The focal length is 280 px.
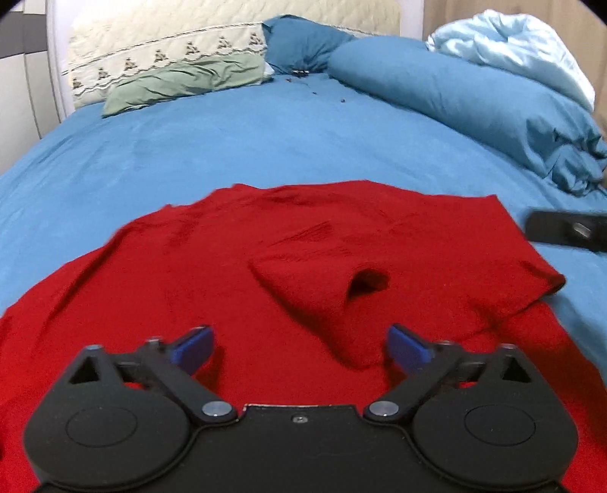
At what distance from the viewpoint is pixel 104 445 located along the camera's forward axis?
38mm

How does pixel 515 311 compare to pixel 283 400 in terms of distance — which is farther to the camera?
pixel 515 311

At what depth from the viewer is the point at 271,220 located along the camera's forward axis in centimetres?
24.2

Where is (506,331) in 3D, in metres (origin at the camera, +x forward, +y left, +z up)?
(0.148, -0.139, -0.047)

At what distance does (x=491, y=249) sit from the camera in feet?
0.680

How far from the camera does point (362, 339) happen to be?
0.154 meters

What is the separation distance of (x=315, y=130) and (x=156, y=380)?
45.8cm

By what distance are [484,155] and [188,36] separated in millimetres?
1291

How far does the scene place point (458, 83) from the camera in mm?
408

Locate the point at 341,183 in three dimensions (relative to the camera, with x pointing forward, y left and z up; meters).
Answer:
(0.286, -0.042, 0.083)

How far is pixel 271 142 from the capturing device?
1.311ft

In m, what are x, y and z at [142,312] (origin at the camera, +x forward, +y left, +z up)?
(0.168, 0.108, -0.034)

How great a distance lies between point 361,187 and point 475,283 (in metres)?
0.153

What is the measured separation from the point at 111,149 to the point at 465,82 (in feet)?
2.345

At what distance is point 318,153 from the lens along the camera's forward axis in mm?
371

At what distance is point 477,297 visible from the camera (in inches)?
6.53

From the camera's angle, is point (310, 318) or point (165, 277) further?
point (165, 277)

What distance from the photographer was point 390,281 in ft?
0.604

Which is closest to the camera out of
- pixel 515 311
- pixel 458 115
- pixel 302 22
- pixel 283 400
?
pixel 283 400

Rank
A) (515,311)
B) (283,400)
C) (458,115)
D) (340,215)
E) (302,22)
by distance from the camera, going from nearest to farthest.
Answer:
(283,400) → (515,311) → (340,215) → (458,115) → (302,22)

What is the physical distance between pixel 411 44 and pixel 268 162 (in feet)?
2.351

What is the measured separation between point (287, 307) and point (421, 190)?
0.223 m

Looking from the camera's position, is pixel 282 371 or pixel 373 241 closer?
pixel 282 371
